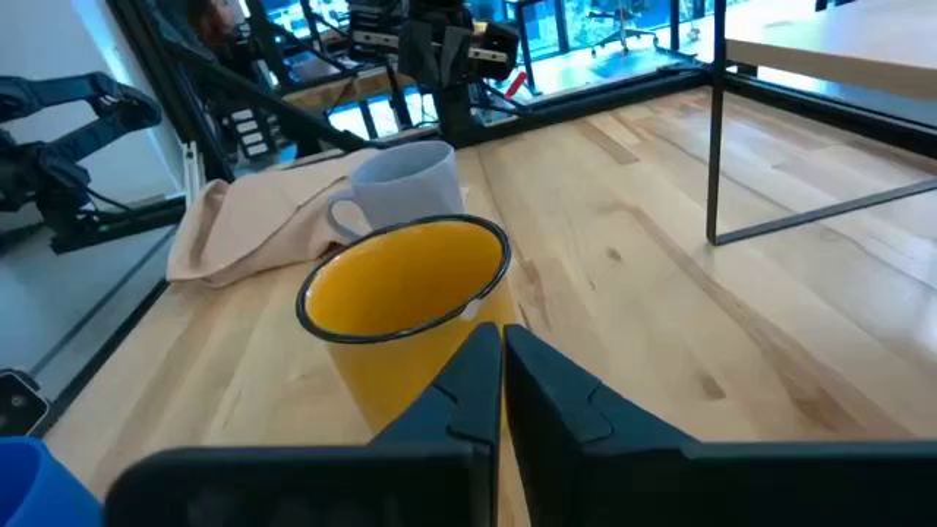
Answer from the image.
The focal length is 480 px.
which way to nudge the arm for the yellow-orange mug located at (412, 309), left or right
left

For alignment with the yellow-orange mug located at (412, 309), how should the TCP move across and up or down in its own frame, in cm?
left by 4.4 cm, then down by 7.7 cm

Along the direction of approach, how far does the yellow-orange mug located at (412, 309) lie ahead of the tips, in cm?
17.7 cm

